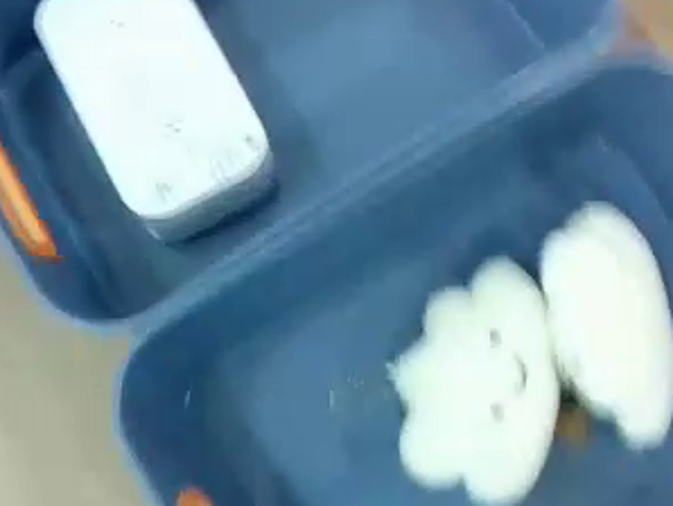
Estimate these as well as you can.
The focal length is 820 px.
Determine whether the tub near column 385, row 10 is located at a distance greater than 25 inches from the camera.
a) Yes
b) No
b)
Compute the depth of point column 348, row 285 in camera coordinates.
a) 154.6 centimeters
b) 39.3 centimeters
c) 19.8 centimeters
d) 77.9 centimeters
b)
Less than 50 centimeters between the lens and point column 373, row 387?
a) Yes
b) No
a)
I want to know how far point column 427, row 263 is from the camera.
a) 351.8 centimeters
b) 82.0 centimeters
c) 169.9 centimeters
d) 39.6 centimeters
d)
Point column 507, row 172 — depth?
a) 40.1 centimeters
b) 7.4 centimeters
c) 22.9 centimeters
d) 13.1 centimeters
a)
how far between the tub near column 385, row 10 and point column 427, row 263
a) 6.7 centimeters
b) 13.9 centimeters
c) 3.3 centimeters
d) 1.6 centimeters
b)
